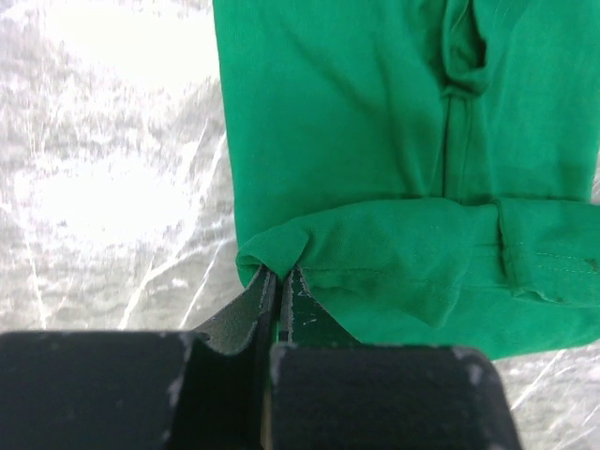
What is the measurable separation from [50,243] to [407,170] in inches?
7.36

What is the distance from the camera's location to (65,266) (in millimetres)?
192

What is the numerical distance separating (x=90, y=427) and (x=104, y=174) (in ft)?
0.58

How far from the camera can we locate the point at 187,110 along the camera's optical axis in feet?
0.58

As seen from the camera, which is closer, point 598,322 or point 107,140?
point 107,140

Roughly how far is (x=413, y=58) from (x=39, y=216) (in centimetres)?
19.7

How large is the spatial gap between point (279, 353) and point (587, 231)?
0.21m

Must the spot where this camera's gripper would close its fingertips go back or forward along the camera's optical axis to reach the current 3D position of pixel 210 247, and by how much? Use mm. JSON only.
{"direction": "forward", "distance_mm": 52}

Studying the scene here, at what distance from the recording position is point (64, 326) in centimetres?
20.3

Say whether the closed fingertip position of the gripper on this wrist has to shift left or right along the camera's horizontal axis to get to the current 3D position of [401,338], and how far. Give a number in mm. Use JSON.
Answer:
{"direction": "right", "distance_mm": 63}

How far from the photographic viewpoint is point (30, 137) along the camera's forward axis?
0.557 feet

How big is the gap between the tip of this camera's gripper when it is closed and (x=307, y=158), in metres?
0.06

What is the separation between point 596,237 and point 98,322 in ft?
0.88

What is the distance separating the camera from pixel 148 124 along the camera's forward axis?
176 millimetres

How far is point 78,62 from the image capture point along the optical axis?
16.3cm

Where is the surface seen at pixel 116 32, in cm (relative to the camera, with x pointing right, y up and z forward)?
(-8.1, 8.7, 16.1)

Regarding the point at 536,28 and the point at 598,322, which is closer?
the point at 536,28

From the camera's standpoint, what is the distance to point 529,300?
0.615ft

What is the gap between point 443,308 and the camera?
0.555 feet

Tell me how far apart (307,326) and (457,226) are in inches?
4.43

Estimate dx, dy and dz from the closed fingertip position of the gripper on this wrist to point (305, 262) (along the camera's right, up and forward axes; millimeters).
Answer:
(9, 3, 4)

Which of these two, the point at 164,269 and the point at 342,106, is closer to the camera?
the point at 342,106

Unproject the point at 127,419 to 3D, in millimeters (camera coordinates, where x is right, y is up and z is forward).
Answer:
(-14, -16, 29)

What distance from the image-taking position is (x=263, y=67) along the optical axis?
16.8 centimetres

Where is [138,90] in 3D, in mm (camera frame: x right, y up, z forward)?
(-75, 64, 170)
